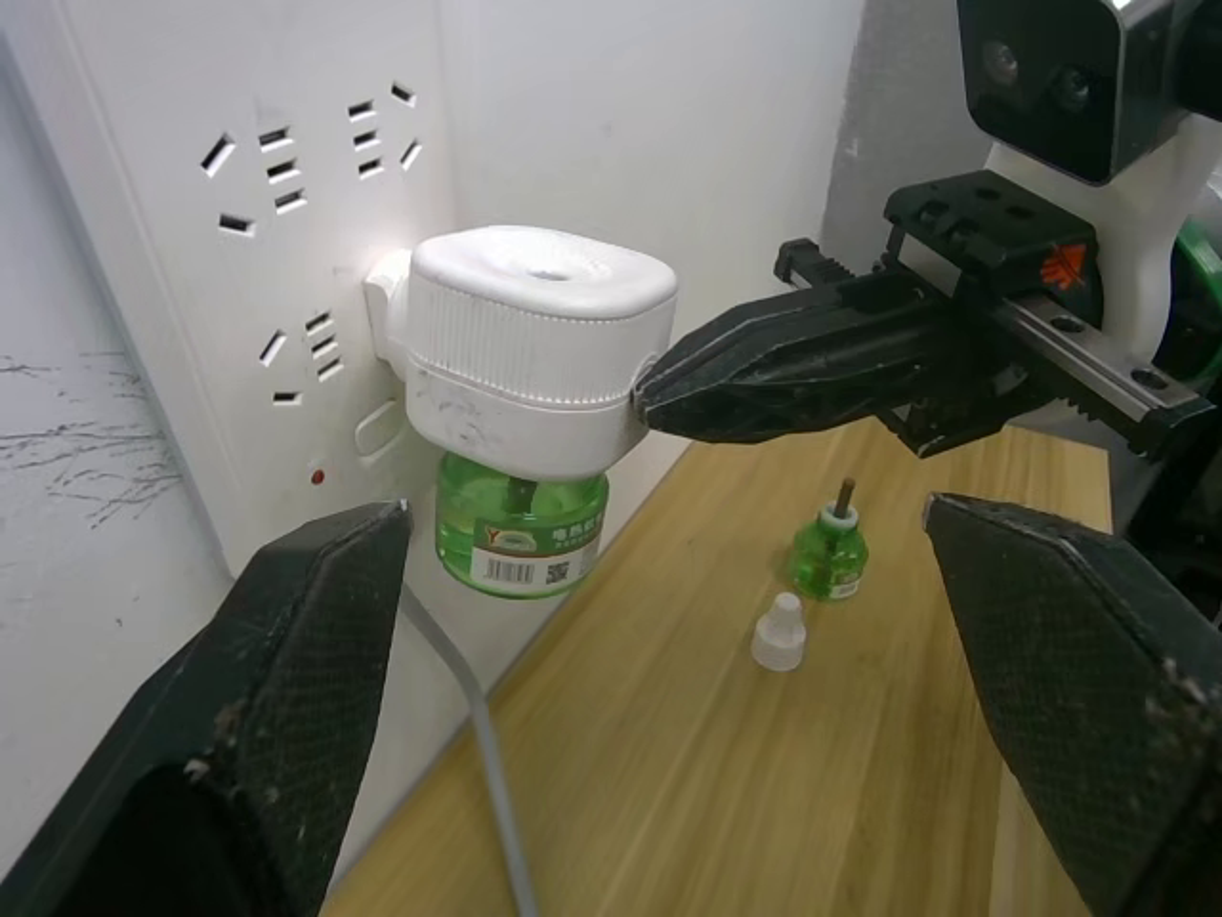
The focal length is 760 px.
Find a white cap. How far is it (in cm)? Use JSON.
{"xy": [776, 635], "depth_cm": 37.3}
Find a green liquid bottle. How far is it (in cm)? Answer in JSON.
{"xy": [520, 535], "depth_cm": 17.4}
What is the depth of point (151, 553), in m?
0.187
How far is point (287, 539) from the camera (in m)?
0.082
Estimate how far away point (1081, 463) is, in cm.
53.4
